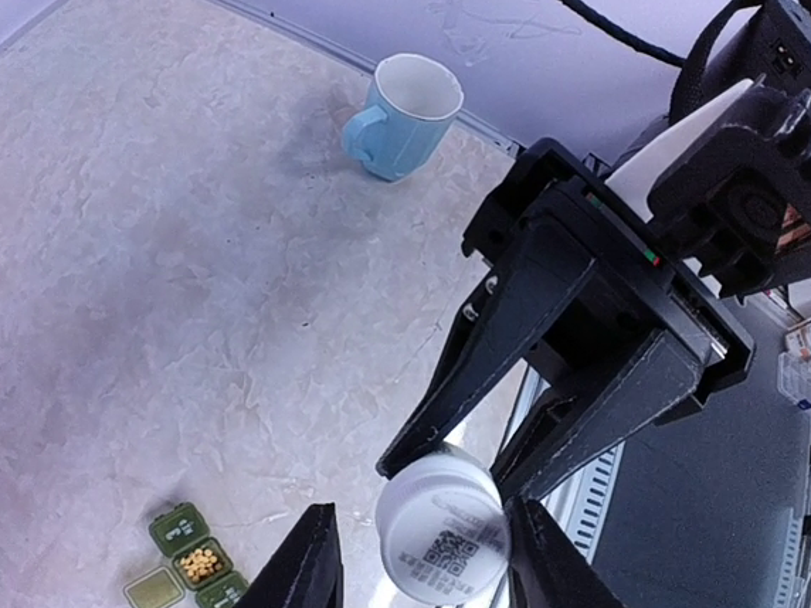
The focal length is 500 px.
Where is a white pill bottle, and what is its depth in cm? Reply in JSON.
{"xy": [438, 515], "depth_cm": 9.1}
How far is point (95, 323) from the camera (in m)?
0.354
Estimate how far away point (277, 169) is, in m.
0.470
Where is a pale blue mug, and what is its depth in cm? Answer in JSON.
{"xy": [413, 84], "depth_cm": 44.4}
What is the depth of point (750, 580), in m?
0.436
